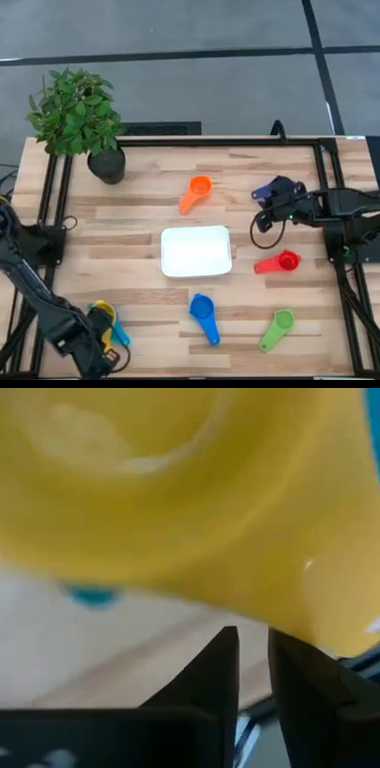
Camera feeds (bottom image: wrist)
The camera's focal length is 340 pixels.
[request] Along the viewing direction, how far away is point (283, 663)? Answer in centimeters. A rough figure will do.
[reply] Looks like 8 cm.
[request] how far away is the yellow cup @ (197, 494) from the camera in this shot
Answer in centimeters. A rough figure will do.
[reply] 11 cm.
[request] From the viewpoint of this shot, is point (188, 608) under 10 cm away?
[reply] No.
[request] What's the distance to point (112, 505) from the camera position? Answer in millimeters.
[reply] Its depth is about 114 mm.
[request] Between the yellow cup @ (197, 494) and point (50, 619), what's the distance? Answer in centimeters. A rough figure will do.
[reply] Close to 8 cm.
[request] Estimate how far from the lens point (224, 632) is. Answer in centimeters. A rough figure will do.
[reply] It's 10 cm away.
